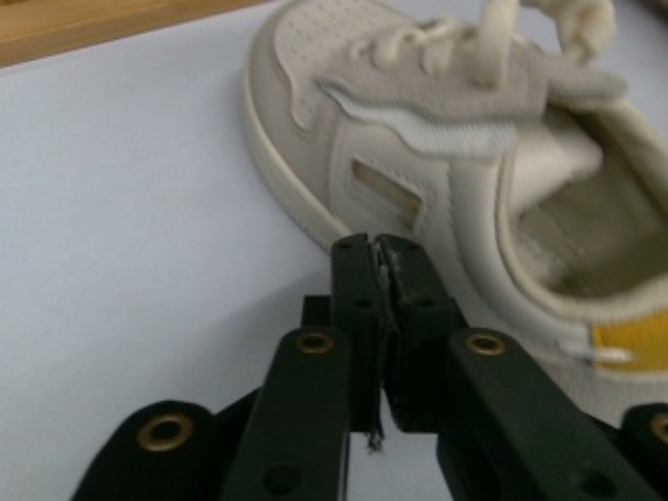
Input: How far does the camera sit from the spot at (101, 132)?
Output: 6.3 in.
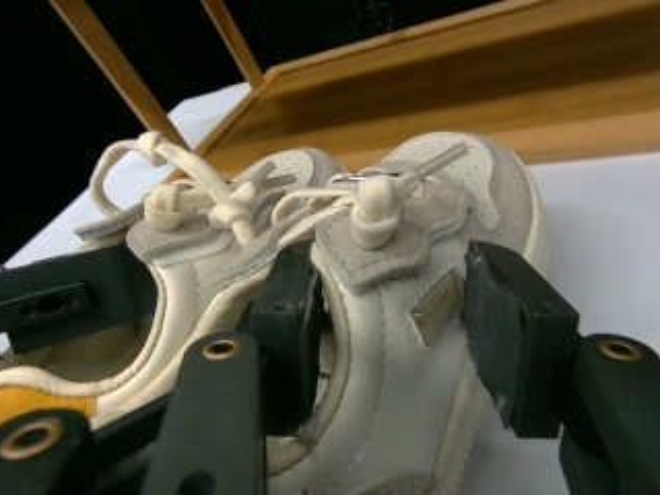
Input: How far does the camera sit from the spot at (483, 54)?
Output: 12.8 in.
